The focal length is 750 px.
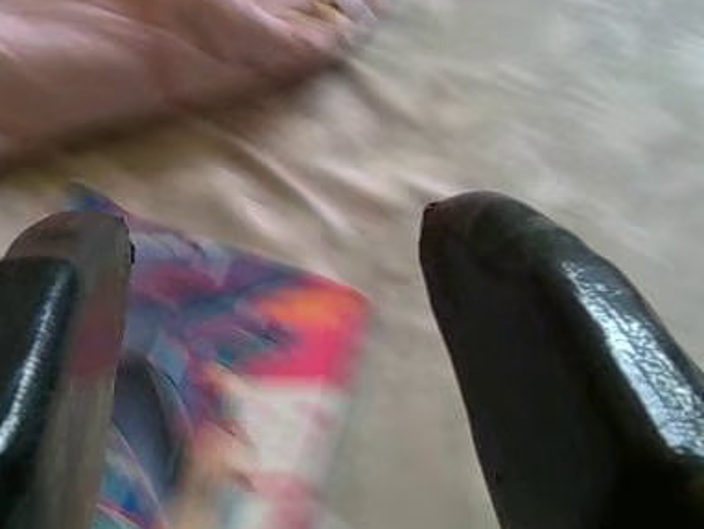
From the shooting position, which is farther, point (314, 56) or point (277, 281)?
point (314, 56)

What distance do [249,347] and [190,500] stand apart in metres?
0.074

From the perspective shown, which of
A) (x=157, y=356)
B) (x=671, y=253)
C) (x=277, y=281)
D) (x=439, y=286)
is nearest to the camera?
(x=439, y=286)

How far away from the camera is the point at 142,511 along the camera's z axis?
0.271 meters

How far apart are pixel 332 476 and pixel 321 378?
4.3 cm

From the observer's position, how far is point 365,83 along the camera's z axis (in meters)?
0.479

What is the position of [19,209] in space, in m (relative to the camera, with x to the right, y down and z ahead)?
(-0.172, -0.029, 0.366)

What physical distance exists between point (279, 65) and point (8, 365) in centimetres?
39.5

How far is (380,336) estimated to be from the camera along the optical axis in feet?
1.155

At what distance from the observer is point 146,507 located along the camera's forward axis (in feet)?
0.893

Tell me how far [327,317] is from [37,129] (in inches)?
7.30

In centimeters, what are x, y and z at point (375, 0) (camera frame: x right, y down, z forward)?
(1.5, -18.5, 52.1)

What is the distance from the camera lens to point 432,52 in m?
0.513

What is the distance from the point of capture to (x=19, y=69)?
0.362 metres

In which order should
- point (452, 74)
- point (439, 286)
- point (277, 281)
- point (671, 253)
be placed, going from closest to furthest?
point (439, 286)
point (277, 281)
point (671, 253)
point (452, 74)

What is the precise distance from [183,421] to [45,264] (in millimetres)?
239

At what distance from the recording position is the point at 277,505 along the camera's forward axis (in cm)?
28.4

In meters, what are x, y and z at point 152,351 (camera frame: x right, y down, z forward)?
(-0.087, 0.038, 0.314)

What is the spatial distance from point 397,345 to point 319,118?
0.165 meters

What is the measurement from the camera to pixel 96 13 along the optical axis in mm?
382

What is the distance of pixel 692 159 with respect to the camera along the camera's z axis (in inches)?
18.77

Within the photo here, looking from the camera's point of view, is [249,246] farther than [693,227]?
No
